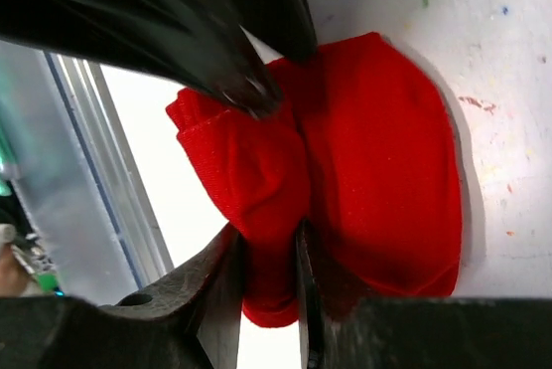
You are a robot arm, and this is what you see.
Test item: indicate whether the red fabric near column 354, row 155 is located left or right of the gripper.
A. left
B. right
B
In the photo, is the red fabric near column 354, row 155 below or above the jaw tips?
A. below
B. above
B
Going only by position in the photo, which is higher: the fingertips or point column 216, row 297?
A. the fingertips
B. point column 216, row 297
A
